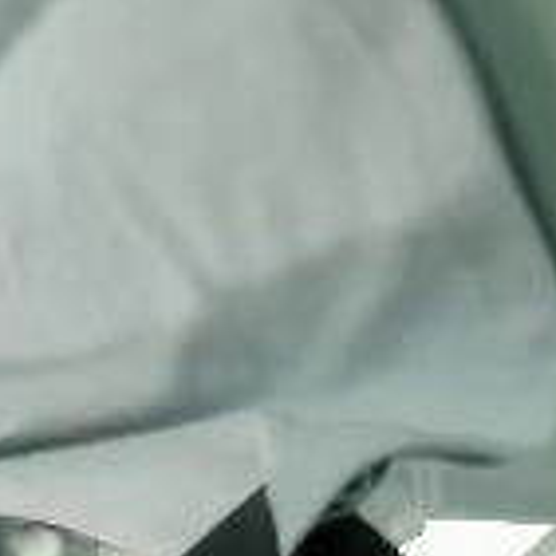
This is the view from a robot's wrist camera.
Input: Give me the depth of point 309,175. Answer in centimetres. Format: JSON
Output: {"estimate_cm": 20.4}
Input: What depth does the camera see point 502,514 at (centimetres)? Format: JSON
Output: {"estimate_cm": 20.4}
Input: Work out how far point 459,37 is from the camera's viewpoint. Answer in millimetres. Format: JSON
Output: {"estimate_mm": 162}
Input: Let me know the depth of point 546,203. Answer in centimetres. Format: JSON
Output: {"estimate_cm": 16.2}
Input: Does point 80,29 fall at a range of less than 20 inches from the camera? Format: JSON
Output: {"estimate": true}
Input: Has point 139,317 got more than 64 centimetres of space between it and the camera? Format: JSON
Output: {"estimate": false}
